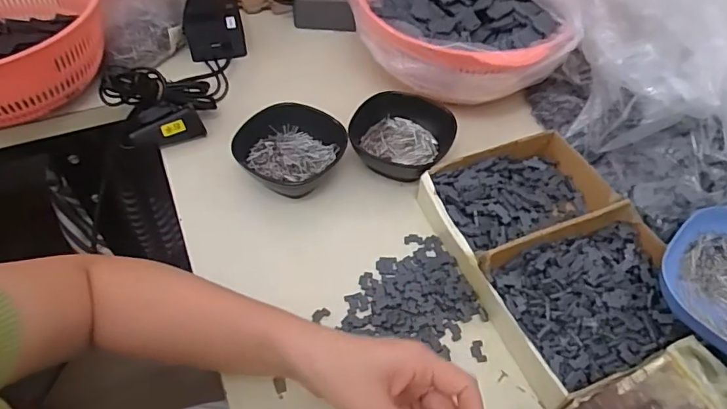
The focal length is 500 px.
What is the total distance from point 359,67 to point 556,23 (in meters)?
0.27

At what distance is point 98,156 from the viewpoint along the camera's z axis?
0.78m

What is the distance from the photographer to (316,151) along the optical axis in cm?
53.7

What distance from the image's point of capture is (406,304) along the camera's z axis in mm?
447

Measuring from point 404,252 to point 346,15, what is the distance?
14.53 inches

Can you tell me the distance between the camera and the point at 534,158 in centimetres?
54.4

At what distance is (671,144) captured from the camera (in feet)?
1.65

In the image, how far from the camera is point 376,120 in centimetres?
56.9

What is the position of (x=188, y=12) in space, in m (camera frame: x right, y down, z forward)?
(-0.221, -0.241, 0.632)

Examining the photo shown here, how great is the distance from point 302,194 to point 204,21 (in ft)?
0.94

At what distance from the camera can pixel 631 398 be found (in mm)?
343

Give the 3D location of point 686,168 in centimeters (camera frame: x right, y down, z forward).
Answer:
(31.1, -3.5, 48.4)

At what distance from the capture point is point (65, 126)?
0.60 meters

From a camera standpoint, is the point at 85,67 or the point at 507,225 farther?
the point at 85,67

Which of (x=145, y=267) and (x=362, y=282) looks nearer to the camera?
(x=145, y=267)

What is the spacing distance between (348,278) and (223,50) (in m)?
0.36

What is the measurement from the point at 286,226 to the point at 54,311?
218mm

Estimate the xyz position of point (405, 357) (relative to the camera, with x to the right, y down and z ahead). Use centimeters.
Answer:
(2.6, 9.6, 31.4)

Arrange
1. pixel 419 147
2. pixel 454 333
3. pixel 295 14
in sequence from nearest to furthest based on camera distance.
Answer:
pixel 454 333, pixel 419 147, pixel 295 14

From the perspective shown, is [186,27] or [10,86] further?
[186,27]

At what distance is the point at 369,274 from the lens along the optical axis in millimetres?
469

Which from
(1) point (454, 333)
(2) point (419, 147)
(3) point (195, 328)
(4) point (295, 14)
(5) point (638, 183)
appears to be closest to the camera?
(3) point (195, 328)

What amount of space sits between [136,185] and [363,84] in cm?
45.9
